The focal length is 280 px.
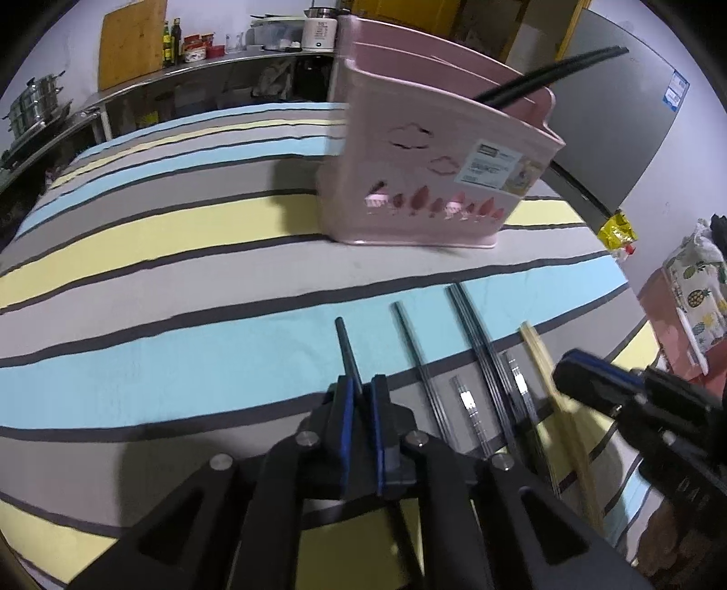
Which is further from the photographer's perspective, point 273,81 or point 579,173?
point 273,81

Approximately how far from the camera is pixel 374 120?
111mm

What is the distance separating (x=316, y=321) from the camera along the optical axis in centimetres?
13.9

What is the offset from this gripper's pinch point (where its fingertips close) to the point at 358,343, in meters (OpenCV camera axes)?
(0.000, -0.019, 0.007)

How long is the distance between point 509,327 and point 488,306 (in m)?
0.020

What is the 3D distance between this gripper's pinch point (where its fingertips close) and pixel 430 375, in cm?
3.7

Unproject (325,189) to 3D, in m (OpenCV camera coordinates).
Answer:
(-0.025, -0.087, 0.184)

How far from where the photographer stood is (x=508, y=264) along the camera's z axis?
195mm

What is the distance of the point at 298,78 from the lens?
3.750 feet

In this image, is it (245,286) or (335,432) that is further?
(245,286)

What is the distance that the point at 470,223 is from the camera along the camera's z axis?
187 mm

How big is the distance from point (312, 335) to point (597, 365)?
5.61 inches

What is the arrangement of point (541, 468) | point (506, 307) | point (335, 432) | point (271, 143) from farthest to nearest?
point (271, 143) → point (506, 307) → point (541, 468) → point (335, 432)

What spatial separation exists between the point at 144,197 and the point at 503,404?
0.298m

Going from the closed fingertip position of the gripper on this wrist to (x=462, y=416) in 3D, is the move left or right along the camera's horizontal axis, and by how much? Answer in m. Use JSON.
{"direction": "right", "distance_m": 0.052}

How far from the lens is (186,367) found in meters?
0.113

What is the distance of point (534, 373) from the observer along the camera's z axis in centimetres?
14.8

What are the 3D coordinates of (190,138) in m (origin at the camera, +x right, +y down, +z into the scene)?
(-0.197, -0.202, 0.234)

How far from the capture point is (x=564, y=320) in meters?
0.177

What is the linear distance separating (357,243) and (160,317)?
128 millimetres

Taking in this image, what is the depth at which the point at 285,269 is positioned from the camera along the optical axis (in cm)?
15.3

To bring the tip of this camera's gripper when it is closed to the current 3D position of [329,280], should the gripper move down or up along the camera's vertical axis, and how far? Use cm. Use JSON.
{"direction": "up", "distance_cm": 5.2}

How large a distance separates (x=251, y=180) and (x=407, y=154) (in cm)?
13.0

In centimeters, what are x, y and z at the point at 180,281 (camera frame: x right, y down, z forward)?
(-10.2, -1.7, 13.5)

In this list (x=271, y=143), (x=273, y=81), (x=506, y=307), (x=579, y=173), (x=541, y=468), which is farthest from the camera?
(x=273, y=81)

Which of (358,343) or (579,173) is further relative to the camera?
(579,173)

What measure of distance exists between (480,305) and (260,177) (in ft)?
0.627
